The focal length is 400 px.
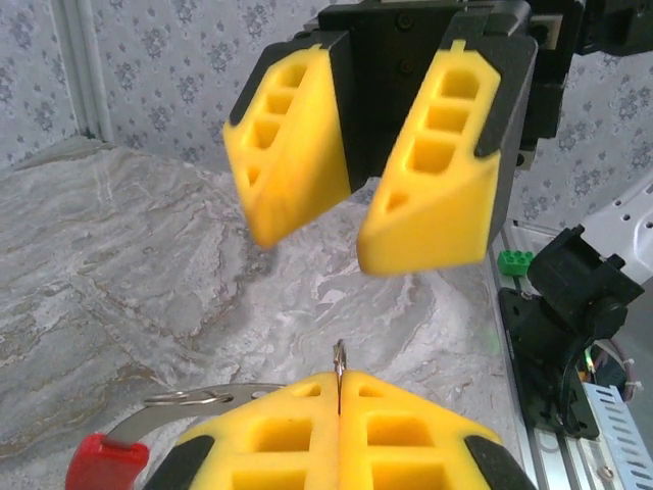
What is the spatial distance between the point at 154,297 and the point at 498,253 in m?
0.490

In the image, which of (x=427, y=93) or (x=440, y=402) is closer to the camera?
(x=427, y=93)

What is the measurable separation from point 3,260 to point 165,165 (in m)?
0.282

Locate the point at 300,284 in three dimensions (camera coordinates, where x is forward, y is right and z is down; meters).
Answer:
(0.488, -0.038, 0.047)

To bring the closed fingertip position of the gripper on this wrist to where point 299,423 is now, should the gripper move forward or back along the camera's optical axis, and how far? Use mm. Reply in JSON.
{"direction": "back", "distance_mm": 23}

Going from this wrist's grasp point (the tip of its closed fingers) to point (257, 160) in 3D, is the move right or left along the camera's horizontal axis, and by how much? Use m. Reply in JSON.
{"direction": "left", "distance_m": 0.022}

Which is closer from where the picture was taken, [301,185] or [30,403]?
[301,185]

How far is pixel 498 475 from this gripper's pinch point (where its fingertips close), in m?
0.044

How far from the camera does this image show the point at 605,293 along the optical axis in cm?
35.4

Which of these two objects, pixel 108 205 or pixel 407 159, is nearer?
pixel 407 159

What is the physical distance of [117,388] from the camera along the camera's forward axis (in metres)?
0.345

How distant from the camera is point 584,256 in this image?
0.367 m

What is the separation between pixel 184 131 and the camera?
2.440 ft

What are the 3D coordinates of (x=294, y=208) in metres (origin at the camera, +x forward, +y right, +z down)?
(0.127, -0.012, -0.012)

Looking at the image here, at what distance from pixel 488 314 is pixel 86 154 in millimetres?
660

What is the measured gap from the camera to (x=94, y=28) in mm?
665

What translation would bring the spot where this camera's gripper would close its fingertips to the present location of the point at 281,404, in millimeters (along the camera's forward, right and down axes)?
(-19, -11, -6)

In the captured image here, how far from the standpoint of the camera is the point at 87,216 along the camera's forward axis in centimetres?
52.4

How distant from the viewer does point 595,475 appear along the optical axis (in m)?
0.354

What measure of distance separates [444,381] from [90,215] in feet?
1.592

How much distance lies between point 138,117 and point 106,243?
1.183ft

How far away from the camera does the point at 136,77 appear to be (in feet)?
2.301

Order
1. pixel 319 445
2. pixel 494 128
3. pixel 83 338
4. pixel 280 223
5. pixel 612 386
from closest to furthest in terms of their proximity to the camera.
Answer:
pixel 319 445
pixel 494 128
pixel 280 223
pixel 83 338
pixel 612 386

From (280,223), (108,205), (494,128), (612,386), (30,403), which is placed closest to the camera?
(494,128)

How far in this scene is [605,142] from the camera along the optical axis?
61.2cm

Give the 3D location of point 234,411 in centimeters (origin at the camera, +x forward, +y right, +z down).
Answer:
(7.2, -1.8, 3.0)

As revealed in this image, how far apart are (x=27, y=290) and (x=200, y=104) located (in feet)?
1.407
